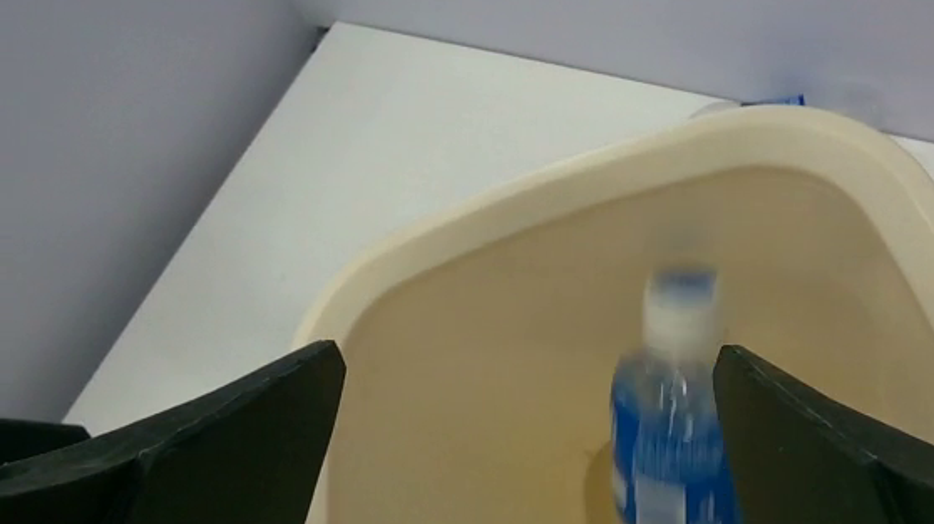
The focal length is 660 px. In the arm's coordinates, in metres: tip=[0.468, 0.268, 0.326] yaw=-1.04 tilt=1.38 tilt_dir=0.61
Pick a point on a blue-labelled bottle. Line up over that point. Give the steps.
Blue-labelled bottle: pixel (678, 432)
Going straight down, the gripper lands at: (659, 475)
Offset right in the image ≈ 0.010 m
Offset up in the image ≈ 0.015 m
Image right, in the arm's axes = (cos(yaw), sin(yaw)) = (cos(-1.04), sin(-1.04)) = (0.506, -0.862)
Image up, in the arm's axes = (-sin(yaw), cos(yaw)) = (0.862, 0.506)
Move = offset right * image right + offset up * image up = 0.010 * (0.506, -0.862) + 0.015 * (0.862, 0.506) = (0.018, -0.001) m
Goal = tip + move = (0.468, 0.268) + (0.018, -0.001) = (0.486, 0.267) m
Length of the move = sqrt(0.018^2 + (-0.001)^2) = 0.018 m
Lined up to begin with (within 0.02 m)? 0.018 < 0.02, so yes
